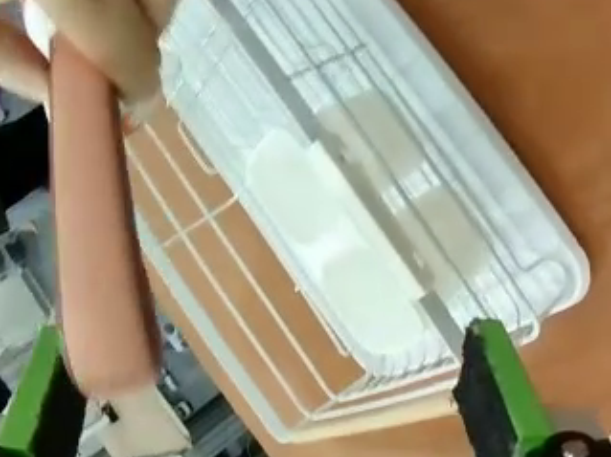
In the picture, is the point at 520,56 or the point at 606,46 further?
the point at 520,56

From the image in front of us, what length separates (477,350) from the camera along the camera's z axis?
0.158 metres

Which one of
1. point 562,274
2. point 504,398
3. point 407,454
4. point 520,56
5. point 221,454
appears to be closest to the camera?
point 504,398

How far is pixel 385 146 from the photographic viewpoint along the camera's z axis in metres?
0.438

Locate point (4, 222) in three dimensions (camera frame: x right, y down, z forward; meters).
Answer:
(-0.993, -0.004, 2.159)

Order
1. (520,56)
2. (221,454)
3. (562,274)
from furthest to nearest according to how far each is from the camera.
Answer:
(221,454)
(562,274)
(520,56)

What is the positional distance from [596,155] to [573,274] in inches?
3.50

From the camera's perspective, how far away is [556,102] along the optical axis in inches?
17.15

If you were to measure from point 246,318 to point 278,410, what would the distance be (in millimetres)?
158

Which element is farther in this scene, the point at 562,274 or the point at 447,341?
the point at 562,274

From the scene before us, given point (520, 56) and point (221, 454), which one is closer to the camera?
point (520, 56)

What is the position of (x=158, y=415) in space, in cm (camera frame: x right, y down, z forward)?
(-42.6, 55.4, 196.0)

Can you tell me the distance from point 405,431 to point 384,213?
0.436 m

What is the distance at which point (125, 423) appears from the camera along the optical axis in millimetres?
2290

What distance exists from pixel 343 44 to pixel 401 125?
123 mm

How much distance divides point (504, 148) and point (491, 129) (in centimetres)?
1.6

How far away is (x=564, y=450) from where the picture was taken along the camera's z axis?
0.116 m

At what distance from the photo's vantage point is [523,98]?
1.485 ft

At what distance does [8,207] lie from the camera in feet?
7.279

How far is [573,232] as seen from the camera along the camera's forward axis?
47.5 centimetres

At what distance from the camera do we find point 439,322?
40.0 cm

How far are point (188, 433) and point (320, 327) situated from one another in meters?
1.222

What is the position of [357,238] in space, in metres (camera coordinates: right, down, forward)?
(0.031, 0.006, 0.417)
